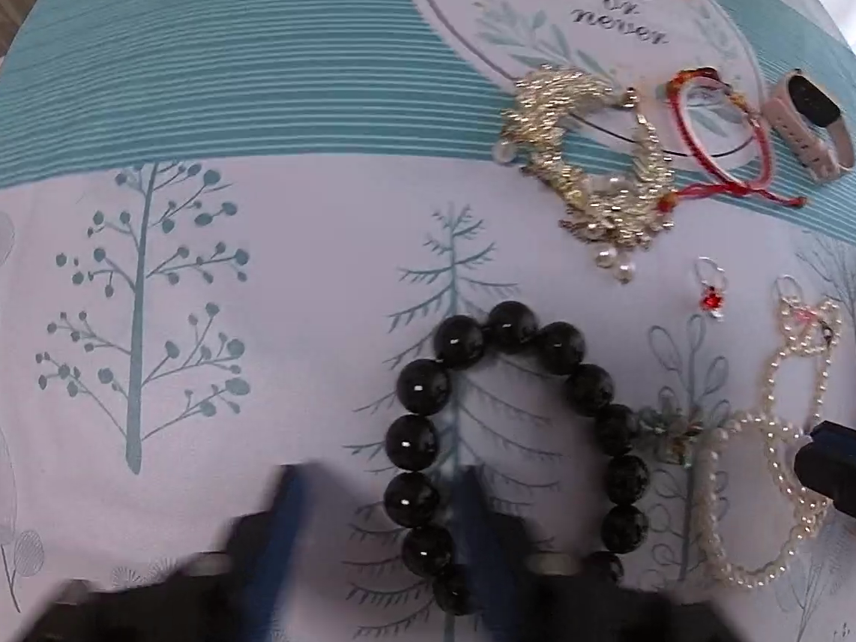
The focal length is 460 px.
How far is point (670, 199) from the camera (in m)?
0.105
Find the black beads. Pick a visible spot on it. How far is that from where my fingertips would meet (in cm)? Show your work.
Where the fingertips would meet: at (379, 470), depth ≈ 13.1 cm
Black beads: at (417, 443), depth ≈ 9.3 cm
Forward = object depth − fingertip depth = 9.3 − 13.1 = -3.8 cm
Right of the fingertips ≈ 0.8 cm
Down from the fingertips ≈ -1.6 cm
Total distance = √(forward² + right² + down²) = √((-3.8)² + 0.8² + (-1.6)²) = 4.2 cm
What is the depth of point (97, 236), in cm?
10.5
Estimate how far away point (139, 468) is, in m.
0.096
